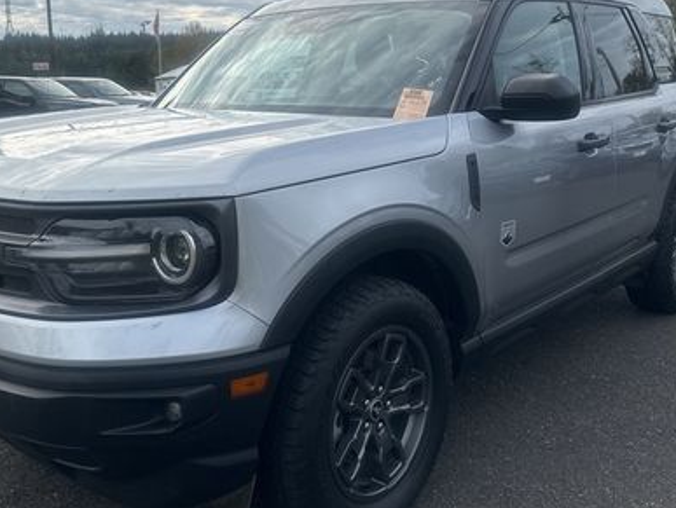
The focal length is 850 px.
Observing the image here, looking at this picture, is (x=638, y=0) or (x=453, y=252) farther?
(x=638, y=0)

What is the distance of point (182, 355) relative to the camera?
217 centimetres

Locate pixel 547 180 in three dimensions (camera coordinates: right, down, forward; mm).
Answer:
(854, -301, 3464)

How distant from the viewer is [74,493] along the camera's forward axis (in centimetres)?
308

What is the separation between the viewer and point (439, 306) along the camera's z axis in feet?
10.3

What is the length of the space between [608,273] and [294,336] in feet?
7.61

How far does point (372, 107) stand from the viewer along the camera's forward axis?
3.20 metres

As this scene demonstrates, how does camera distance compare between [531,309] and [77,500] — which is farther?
[531,309]

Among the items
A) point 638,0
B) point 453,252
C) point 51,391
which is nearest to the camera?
point 51,391

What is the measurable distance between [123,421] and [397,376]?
1.01 meters

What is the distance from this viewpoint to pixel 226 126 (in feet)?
9.72

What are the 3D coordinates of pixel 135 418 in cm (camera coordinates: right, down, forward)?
(-51, 41, 217)

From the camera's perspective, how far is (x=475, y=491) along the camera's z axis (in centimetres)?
312

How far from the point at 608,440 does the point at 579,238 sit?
2.87 feet

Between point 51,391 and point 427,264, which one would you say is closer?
point 51,391

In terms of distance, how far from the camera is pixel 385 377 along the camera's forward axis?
9.19ft

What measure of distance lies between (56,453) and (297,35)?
2270mm

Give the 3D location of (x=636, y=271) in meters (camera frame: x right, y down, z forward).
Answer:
(1.59, 0.09, 4.58)

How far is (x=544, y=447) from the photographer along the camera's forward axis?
3.46m

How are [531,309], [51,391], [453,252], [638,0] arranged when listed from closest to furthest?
[51,391], [453,252], [531,309], [638,0]

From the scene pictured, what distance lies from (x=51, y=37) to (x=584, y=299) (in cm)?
2659

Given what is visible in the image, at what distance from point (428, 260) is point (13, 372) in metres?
1.40

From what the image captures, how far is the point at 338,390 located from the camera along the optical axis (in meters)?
2.55
